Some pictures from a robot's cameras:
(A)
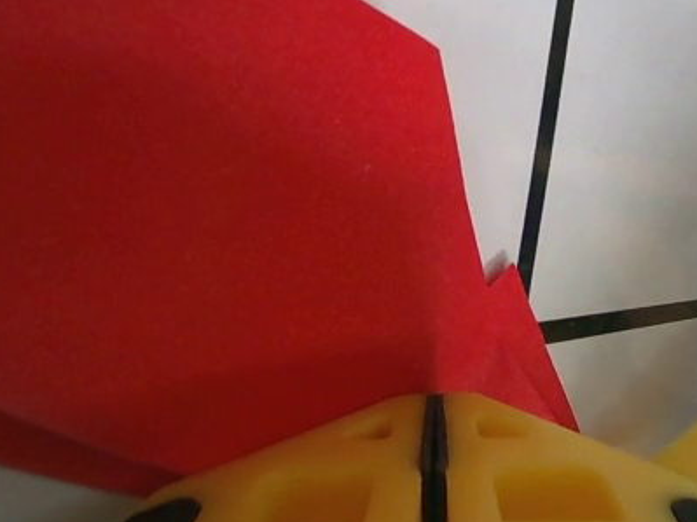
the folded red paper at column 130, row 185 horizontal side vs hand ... Left.
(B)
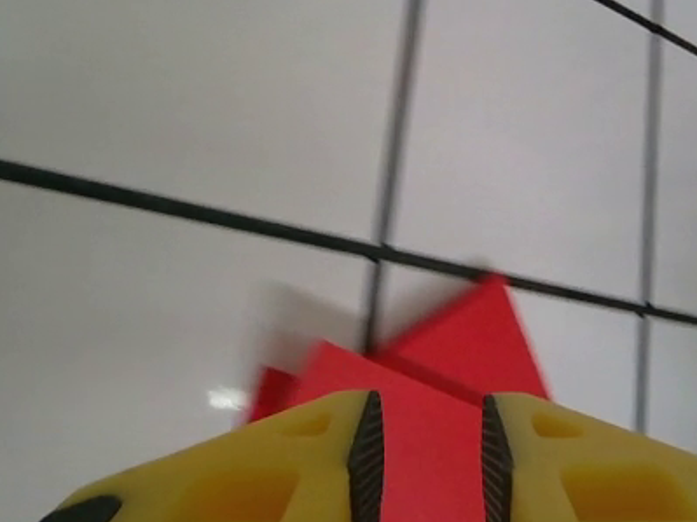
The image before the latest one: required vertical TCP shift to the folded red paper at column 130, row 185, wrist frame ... 4.3 cm up.
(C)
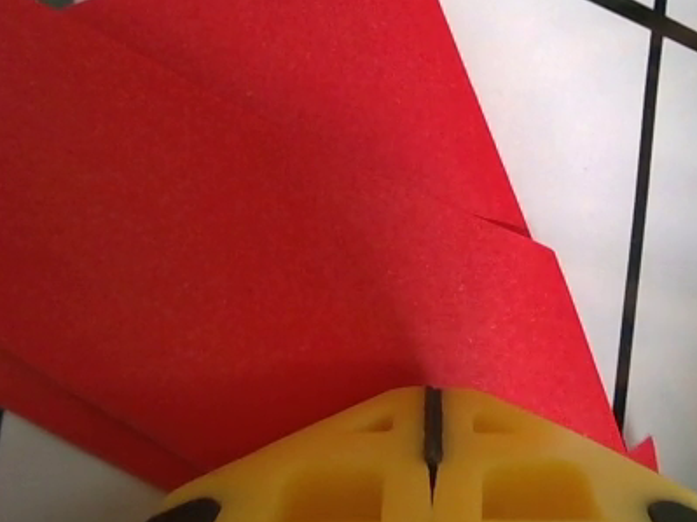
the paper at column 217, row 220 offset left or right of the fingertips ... 2.4 cm left.
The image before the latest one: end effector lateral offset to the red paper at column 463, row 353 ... 0.8 cm right.
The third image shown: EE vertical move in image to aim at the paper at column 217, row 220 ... Up.
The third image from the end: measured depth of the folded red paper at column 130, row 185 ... 6.4 cm.
